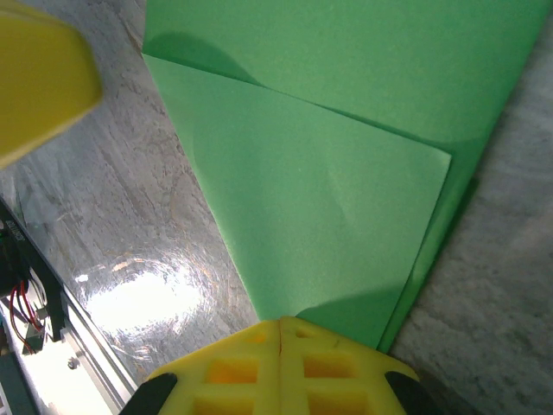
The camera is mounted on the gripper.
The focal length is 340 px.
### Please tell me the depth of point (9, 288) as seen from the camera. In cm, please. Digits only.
31.8

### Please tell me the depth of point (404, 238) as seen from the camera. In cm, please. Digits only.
6.4

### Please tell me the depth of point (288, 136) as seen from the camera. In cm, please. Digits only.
7.8

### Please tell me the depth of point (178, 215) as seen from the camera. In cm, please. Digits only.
12.0

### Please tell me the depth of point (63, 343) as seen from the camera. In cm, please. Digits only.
31.2

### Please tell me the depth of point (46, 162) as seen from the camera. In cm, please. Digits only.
21.7

